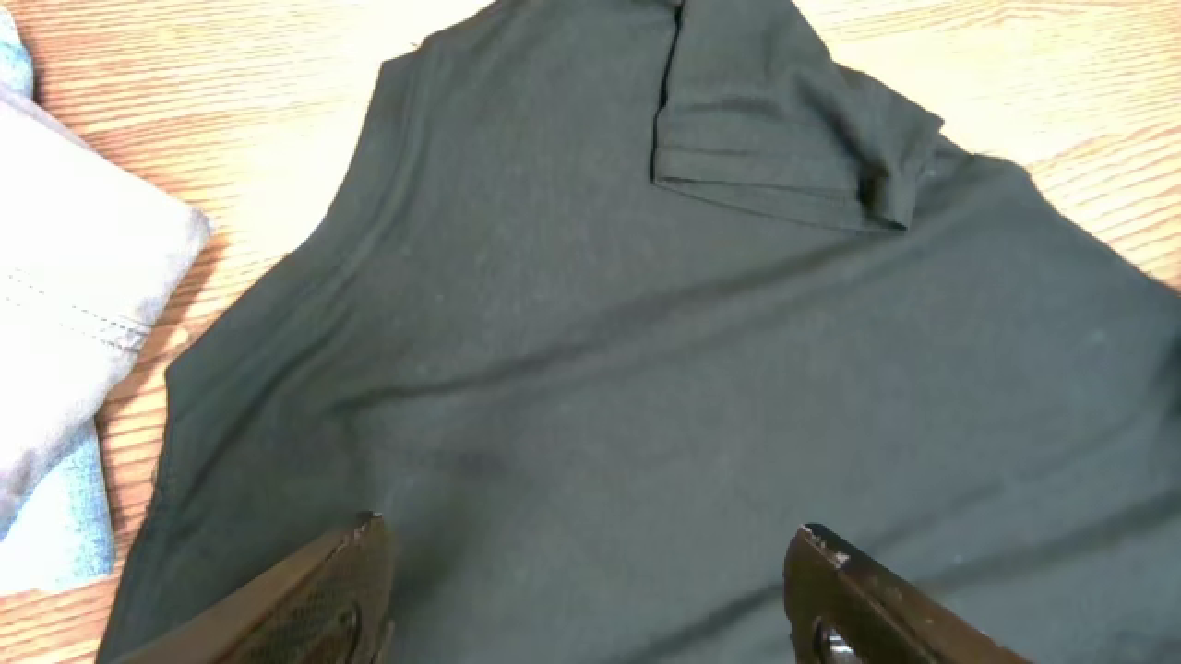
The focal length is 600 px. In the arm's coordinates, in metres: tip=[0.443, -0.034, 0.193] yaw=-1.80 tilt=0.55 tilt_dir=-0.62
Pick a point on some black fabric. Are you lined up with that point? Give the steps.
Black fabric: pixel (646, 332)
Going straight down, the gripper lands at: (495, 423)
Gap right in the image ≈ 0.077 m
Gap up in the image ≈ 0.046 m
Image right, in the arm's axes = (cos(yaw), sin(yaw)) = (cos(-1.80), sin(-1.80)) = (-0.227, -0.974)
Image up, in the arm's axes = (-sin(yaw), cos(yaw)) = (0.974, -0.227)
Move = gap right × image right + gap up × image up = 0.077 × (-0.227, -0.974) + 0.046 × (0.974, -0.227) = (0.027, -0.085) m
Target = tip + move = (0.443, -0.034) + (0.027, -0.085) = (0.470, -0.119) m
Length of the move = √(0.027² + (-0.085)²) = 0.089 m
Lined up (within 0.02 m)? 0.089 ≥ 0.02, so no
